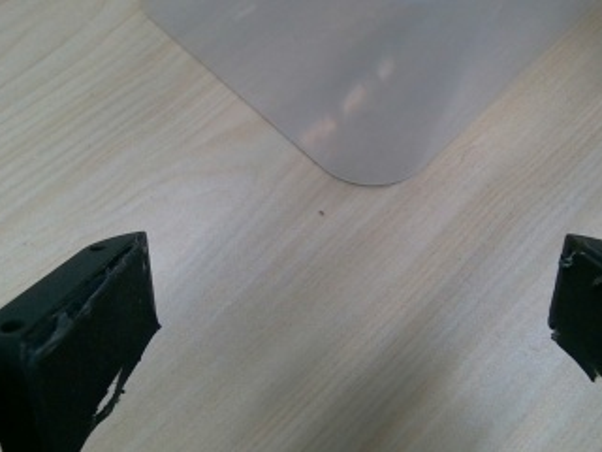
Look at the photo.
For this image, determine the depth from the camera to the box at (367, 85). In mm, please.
181 mm.
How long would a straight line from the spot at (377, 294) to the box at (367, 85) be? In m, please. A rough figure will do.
0.09 m.
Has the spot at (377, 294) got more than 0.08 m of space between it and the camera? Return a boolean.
True
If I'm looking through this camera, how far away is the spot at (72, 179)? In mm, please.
174 mm.
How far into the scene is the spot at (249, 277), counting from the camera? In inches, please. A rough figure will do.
6 in.
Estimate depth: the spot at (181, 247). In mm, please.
160 mm.
